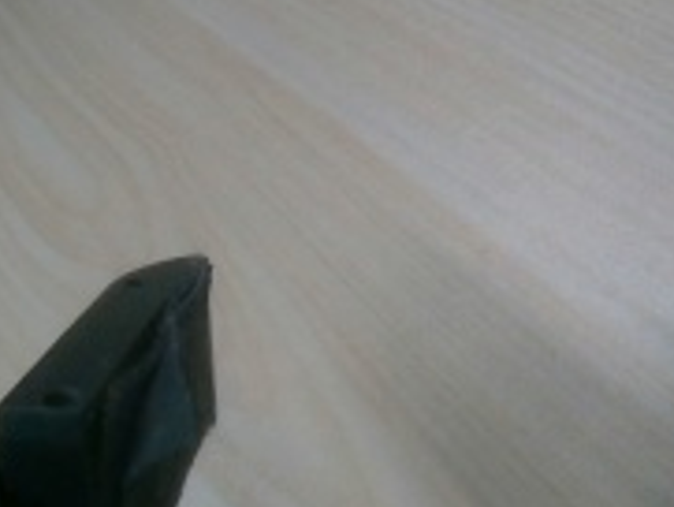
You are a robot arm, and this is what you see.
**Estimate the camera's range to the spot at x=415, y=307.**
approximately 14.1 cm

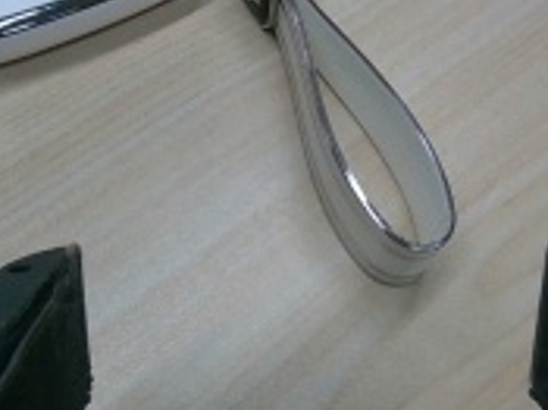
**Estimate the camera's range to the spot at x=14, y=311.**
approximately 7.6 cm

